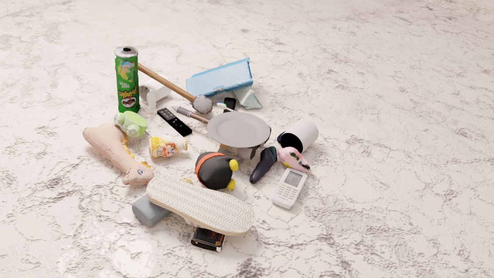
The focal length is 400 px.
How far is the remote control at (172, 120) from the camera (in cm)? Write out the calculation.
Opposite edges: (160, 109), (189, 134)
Actual span across the line of sight ≈ 12.2 cm
Span in pixels = √((189 - 160)² + (134 - 109)²) = 38 px
Depth = focal length × actual span / span in pixels = 400 × 12.2 / 38 = 128.4 cm
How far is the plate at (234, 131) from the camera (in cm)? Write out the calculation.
Opposite edges: (206, 126), (270, 134)
Actual span across the line of sight ≈ 18.2 cm
Span in pixels = √((270 - 206)² + (134 - 126)²) = 64 px
Depth = focal length × actual span / span in pixels = 400 × 18.2 / 64 = 113.8 cm
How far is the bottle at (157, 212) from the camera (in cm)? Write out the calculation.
Opposite edges: (136, 217), (191, 181)
Actual span across the line of sight ≈ 16.4 cm
Span in pixels = √((191 - 136)² + (217 - 181)²) = 66 px
Depth = focal length × actual span / span in pixels = 400 × 16.4 / 66 = 99.4 cm
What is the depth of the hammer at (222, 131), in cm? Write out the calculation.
Opposite edges: (172, 106), (256, 150)
Actual span across the line of sight ≈ 28.3 cm
Span in pixels = √((256 - 172)² + (150 - 106)²) = 95 px
Depth = focal length × actual span / span in pixels = 400 × 28.3 / 95 = 119.2 cm
